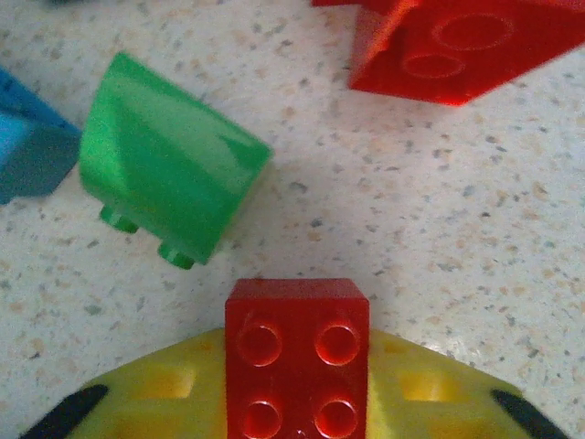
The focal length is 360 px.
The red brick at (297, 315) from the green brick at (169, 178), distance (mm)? Around 38 millimetres
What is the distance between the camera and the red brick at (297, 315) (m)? Around 0.08 metres
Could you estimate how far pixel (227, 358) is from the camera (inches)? Around 3 inches
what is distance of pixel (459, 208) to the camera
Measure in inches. Around 4 inches
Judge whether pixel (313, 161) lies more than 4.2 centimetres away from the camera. Yes
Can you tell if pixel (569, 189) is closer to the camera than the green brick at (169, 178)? No
